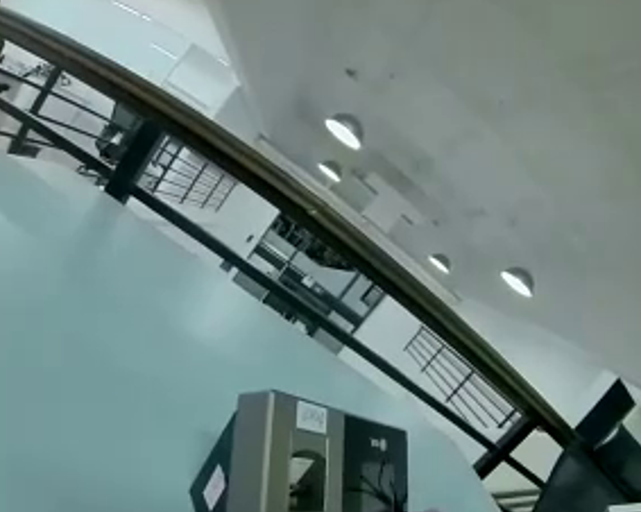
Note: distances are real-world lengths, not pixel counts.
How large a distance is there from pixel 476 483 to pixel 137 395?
72.2cm

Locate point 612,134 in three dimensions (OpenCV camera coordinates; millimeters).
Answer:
(2457, -1230, 2516)

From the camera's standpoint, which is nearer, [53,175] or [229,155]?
[53,175]

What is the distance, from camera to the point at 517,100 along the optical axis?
3102 millimetres

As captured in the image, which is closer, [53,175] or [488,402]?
[53,175]

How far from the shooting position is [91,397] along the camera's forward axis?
0.207 m

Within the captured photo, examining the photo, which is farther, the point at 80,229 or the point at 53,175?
the point at 53,175

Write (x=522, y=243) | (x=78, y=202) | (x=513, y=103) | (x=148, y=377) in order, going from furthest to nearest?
(x=522, y=243) → (x=513, y=103) → (x=78, y=202) → (x=148, y=377)

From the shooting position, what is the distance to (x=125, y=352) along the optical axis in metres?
0.283

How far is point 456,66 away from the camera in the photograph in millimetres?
3318

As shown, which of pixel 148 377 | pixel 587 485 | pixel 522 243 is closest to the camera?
pixel 148 377

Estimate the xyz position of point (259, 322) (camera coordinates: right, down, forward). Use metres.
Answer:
(-0.112, 0.118, 0.613)

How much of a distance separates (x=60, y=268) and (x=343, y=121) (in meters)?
3.846

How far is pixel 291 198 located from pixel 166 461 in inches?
27.02

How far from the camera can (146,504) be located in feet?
0.504

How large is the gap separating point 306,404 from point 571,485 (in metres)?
1.162

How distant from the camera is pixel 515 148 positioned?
354.2cm

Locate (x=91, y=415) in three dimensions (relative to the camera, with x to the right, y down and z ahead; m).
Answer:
(-0.159, 0.098, 0.191)

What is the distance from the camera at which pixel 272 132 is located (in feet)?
21.312

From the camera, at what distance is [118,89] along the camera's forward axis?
793 mm

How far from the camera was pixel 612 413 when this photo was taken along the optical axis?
336.5 cm

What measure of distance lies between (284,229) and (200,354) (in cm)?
702.1

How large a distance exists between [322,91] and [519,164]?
281.8 cm
